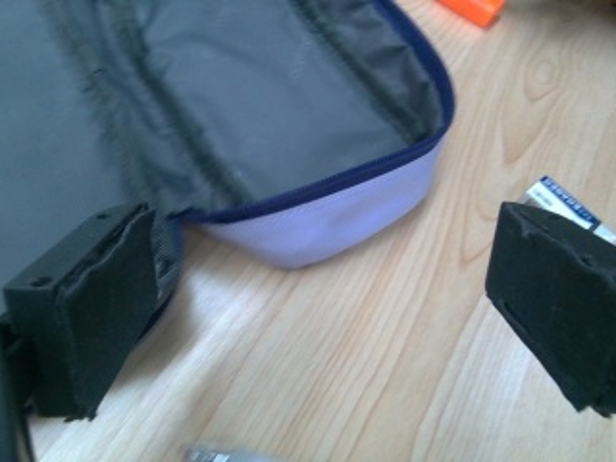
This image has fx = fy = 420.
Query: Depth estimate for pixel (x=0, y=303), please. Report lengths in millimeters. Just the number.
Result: 125
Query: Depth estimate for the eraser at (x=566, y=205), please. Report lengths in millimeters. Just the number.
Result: 205
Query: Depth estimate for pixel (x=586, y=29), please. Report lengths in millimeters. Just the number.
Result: 295
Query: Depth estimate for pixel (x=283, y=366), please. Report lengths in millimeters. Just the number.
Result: 154
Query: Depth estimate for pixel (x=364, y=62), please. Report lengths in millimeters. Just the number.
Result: 224
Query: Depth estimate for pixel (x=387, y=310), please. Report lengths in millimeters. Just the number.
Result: 171
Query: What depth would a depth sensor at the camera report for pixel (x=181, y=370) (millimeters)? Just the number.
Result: 147
